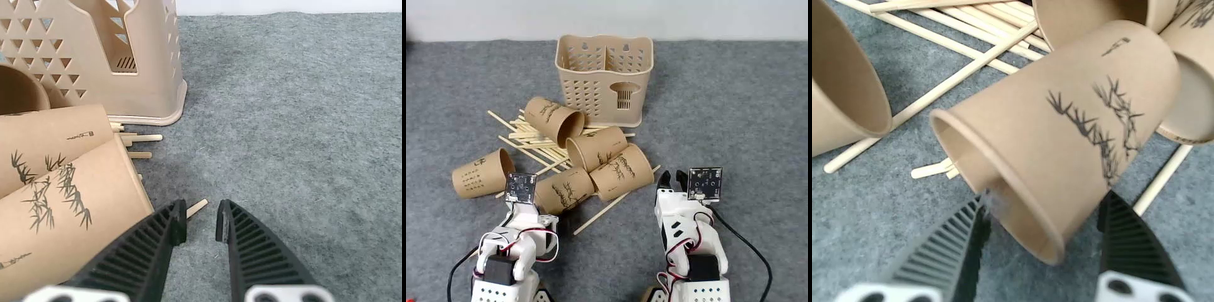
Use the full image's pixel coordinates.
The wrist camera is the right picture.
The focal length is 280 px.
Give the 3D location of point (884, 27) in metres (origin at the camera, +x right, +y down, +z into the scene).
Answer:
(-0.080, -0.078, 0.179)

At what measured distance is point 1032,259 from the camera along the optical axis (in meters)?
0.148

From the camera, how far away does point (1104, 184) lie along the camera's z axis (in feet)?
0.316

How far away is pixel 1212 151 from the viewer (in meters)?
0.170

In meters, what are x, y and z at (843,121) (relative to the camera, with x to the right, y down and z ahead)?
(-0.067, -0.012, 0.113)

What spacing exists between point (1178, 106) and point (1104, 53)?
0.059 m

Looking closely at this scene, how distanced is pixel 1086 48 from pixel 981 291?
122 millimetres

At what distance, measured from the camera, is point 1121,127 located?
9.8 cm

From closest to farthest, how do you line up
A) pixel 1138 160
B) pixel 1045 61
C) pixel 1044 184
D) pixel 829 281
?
1. pixel 1044 184
2. pixel 1045 61
3. pixel 829 281
4. pixel 1138 160

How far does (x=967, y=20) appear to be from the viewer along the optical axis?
0.180 metres

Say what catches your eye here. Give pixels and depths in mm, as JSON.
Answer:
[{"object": "cup", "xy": [1062, 126], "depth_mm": 87}]

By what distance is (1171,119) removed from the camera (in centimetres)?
14.7

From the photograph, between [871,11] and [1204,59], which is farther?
[871,11]

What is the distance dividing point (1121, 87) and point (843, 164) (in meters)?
0.143

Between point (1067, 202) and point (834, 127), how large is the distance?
0.098m

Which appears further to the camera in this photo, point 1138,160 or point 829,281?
point 1138,160

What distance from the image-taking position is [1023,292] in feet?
0.473

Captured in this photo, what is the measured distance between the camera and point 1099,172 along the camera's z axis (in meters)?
0.093
